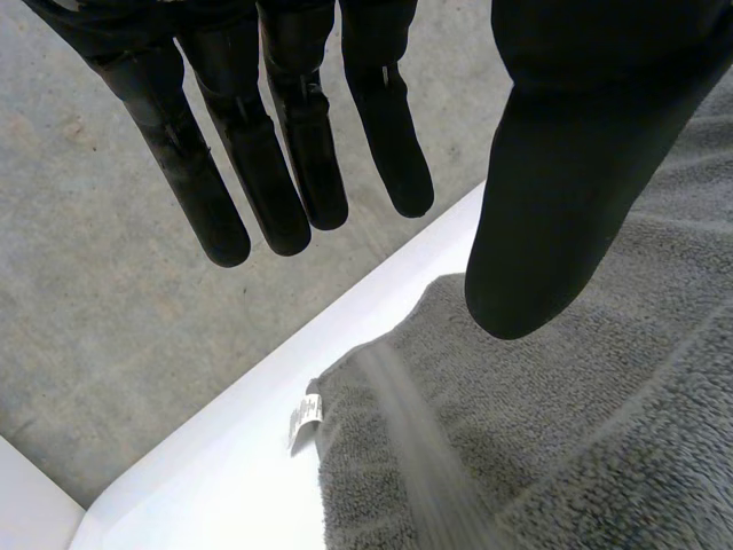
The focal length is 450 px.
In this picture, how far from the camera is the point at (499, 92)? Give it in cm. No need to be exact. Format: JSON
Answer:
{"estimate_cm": 80}
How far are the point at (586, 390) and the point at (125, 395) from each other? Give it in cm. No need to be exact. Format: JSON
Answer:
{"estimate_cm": 62}
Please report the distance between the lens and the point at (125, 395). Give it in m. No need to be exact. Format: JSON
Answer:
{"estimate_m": 0.64}
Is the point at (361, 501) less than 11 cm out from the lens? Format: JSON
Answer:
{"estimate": false}
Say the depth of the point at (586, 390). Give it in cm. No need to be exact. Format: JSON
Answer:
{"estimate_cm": 24}
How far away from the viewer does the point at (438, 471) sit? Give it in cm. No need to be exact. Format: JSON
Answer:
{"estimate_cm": 25}
